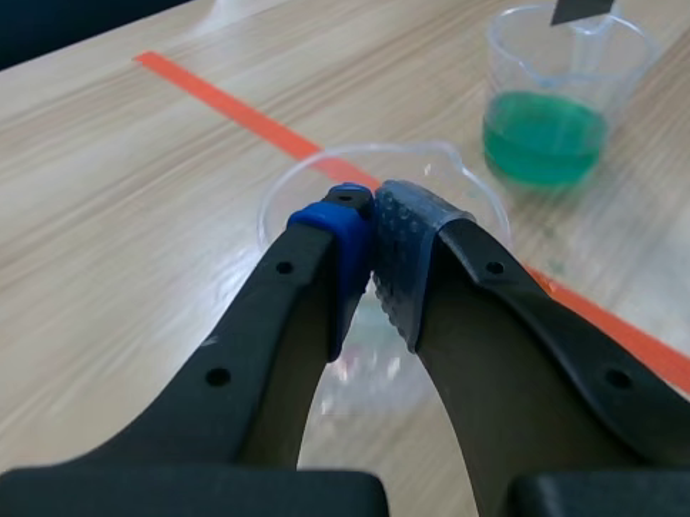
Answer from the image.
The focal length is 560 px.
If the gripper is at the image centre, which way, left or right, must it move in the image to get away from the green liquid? Left
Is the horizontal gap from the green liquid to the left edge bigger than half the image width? Yes
